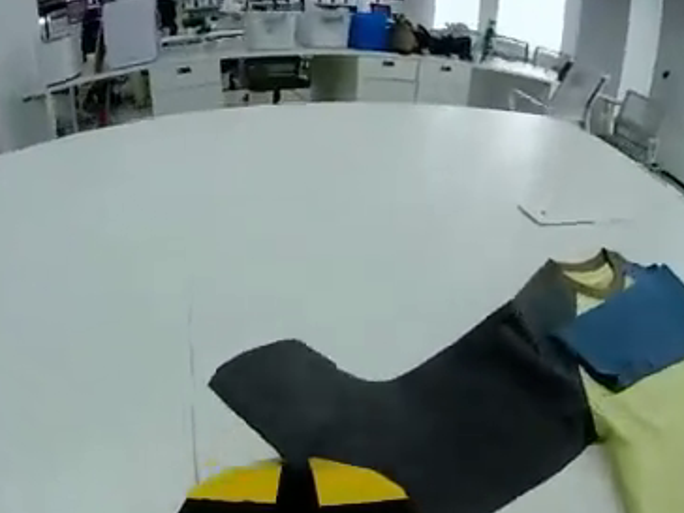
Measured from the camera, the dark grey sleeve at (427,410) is 26cm away.
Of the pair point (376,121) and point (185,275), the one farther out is point (376,121).
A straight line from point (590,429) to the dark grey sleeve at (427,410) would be 14cm long.
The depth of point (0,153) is 160cm.
